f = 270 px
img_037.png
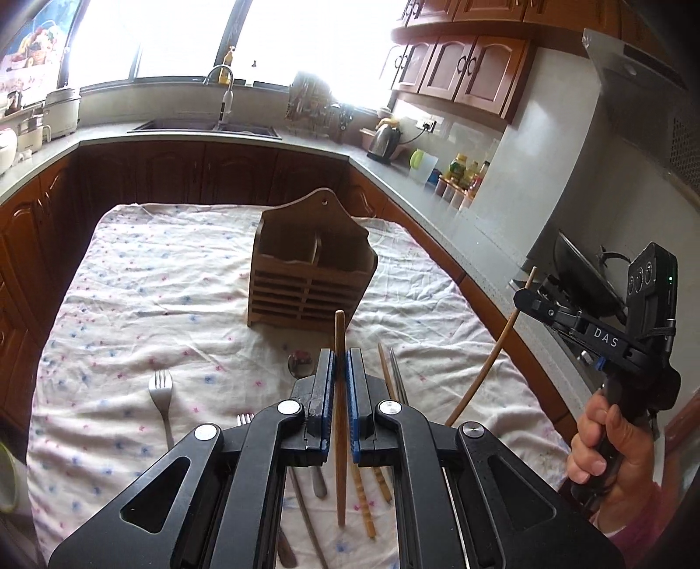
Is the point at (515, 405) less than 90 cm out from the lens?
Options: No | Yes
Yes
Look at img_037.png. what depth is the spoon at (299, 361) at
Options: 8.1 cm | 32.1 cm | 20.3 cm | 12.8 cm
32.1 cm
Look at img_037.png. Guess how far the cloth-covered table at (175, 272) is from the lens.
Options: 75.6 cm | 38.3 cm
38.3 cm
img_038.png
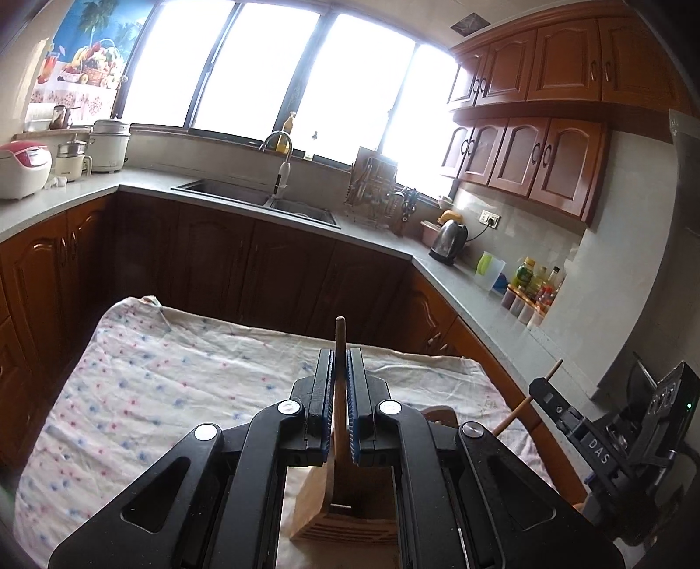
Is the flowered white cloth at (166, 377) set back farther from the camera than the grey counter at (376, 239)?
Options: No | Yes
No
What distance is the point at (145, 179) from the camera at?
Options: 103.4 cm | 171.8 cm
103.4 cm
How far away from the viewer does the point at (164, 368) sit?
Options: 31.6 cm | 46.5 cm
31.6 cm
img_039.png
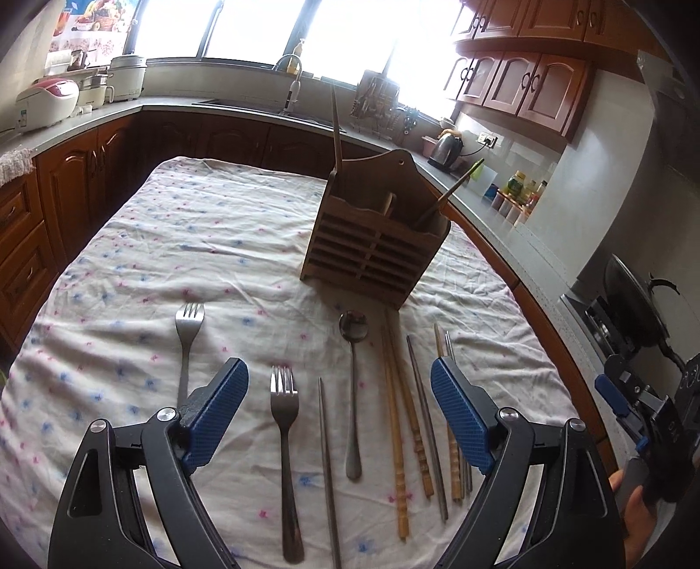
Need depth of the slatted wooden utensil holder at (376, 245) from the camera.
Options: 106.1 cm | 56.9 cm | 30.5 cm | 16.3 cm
30.5 cm
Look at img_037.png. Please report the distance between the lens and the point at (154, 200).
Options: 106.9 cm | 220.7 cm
106.9 cm
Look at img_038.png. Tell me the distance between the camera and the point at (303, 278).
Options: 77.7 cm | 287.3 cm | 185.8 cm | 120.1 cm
120.1 cm
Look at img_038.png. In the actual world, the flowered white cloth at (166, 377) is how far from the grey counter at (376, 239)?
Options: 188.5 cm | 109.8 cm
109.8 cm
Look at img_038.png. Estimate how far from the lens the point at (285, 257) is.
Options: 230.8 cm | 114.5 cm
114.5 cm
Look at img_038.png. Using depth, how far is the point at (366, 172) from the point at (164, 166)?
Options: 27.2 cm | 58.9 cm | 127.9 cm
127.9 cm
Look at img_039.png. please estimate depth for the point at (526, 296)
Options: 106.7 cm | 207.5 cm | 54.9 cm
54.9 cm
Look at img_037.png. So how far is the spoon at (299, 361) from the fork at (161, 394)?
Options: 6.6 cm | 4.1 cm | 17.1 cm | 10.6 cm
17.1 cm
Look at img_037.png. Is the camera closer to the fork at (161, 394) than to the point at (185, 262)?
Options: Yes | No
Yes
